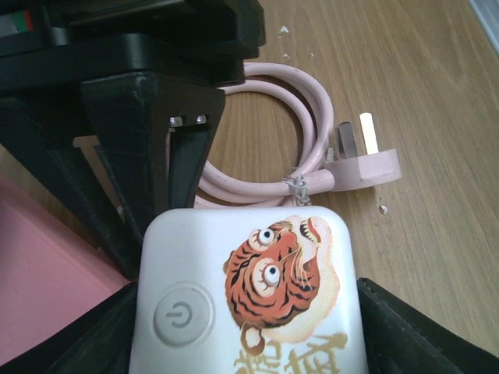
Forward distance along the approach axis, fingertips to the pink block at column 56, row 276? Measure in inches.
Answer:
0.7 inches
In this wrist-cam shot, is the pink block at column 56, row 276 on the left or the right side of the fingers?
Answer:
Left
